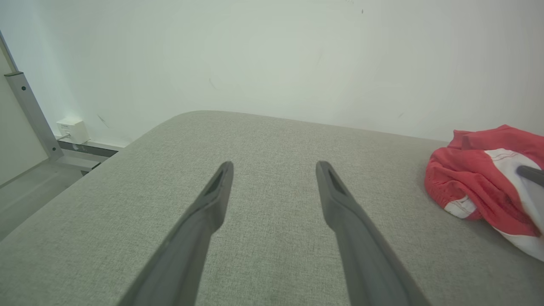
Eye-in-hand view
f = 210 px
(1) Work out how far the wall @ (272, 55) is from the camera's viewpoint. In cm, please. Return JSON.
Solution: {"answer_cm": 58.8}
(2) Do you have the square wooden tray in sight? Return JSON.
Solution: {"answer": false}
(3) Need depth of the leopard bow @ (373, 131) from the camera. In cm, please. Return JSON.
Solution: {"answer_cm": null}
